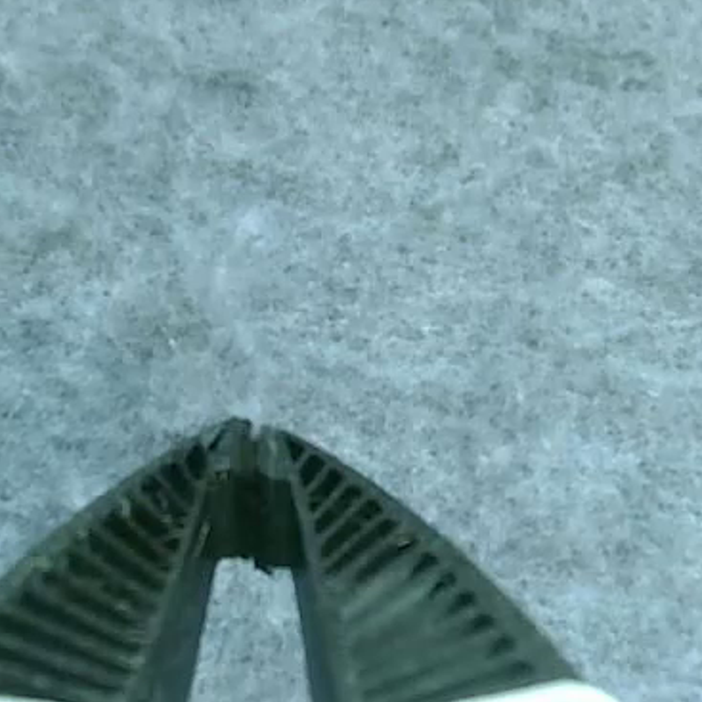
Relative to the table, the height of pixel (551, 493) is 0 centimetres.
